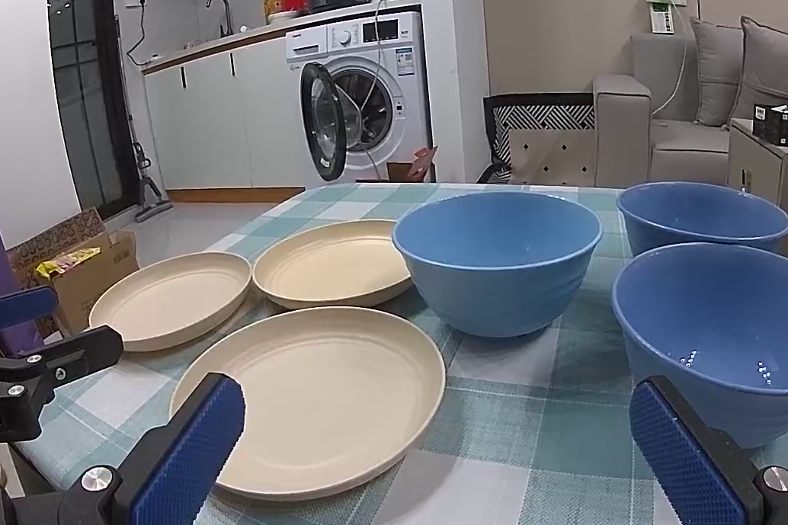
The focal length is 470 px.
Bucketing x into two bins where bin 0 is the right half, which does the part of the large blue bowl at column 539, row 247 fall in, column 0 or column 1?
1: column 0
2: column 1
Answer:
1
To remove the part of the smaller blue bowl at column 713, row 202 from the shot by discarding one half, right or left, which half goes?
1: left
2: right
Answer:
2
